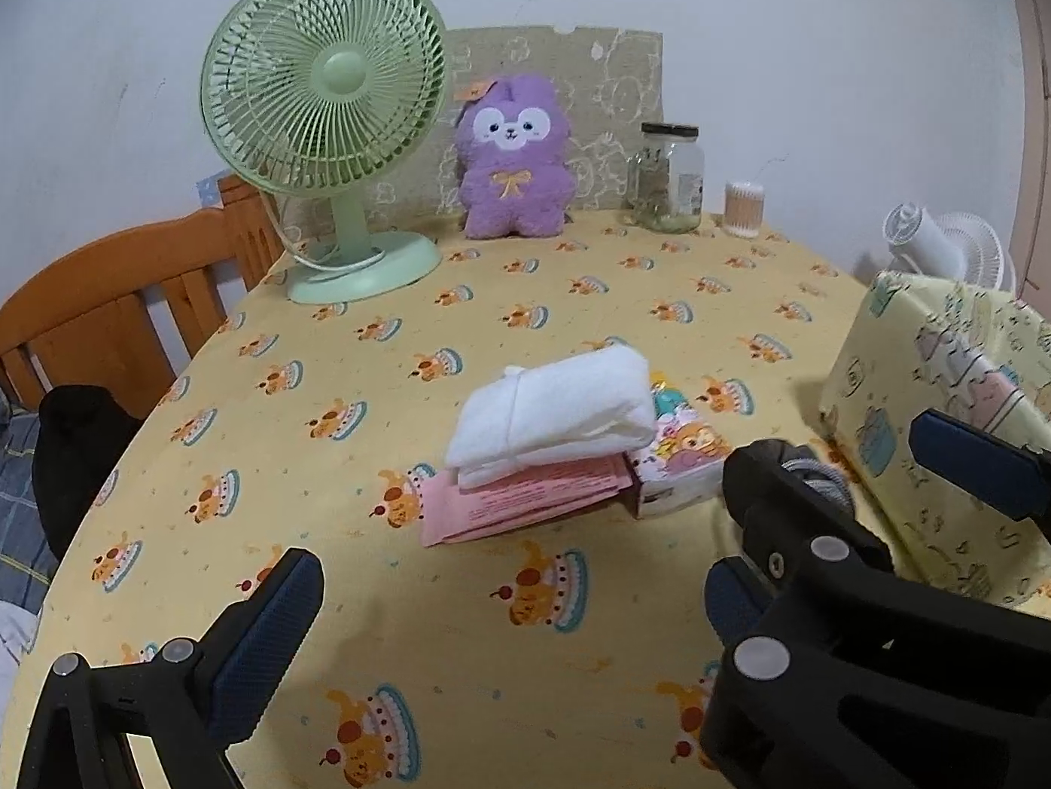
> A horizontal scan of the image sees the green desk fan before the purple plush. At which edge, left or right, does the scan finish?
right
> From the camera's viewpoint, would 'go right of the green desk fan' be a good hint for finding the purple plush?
yes
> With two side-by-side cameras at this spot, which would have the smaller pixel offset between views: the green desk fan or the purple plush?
the purple plush
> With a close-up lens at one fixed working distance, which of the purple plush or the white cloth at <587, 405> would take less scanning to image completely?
the white cloth
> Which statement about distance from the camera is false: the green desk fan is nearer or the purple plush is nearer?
the purple plush is nearer
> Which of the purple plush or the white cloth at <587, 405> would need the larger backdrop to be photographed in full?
the purple plush
